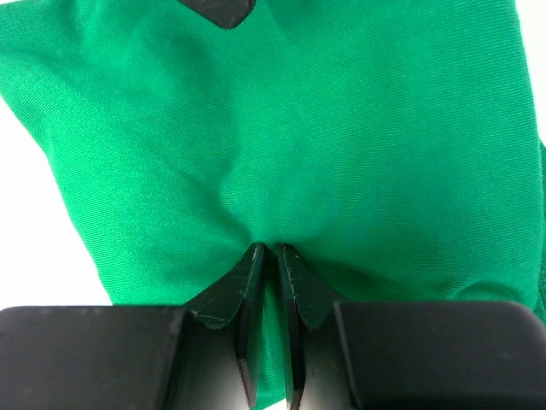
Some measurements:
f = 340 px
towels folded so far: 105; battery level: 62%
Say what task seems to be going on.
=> A gripper seems to be grasping or handling a piece of green cloth, perhaps to move or fold it.
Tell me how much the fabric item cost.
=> I can't tell its price from the photo.
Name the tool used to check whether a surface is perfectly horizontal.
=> A spirit level.
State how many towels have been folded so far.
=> 105 towels have been folded so far.
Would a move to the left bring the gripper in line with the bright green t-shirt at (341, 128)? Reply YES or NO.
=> NO
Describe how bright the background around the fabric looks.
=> The background looks very bright, almost pure white.
